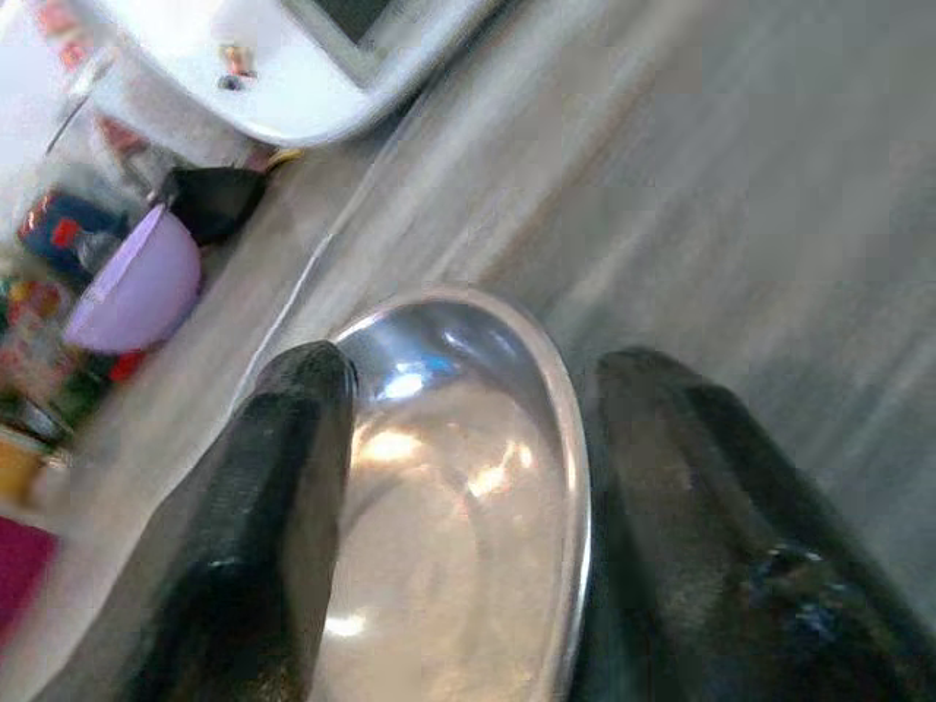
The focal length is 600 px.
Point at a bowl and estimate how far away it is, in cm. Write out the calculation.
Location: (141, 296)
Edges: (96, 352), (189, 236)
Span in the image = sqrt((189 - 96)^2 + (352 - 236)^2) = 149 px
Physical span: about 11.6 cm
Distance from the camera = focal length * physical span / span in the image = 600 * 11.6 / 149 = 46.7 cm
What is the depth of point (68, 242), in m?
0.542
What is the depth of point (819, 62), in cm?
14.5
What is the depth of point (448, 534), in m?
0.155
